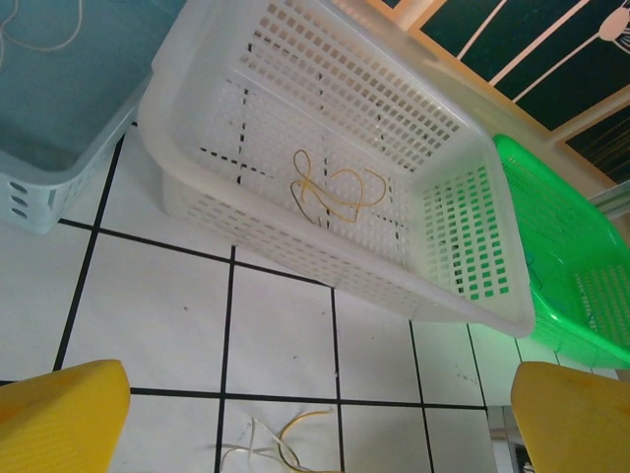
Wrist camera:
Does the part of the light blue basket seen at column 69, row 102 fall inside the left half of the frame?

yes

To back away from the light blue basket seen at column 69, row 102, should the gripper move toward the left or right side of the image?

right

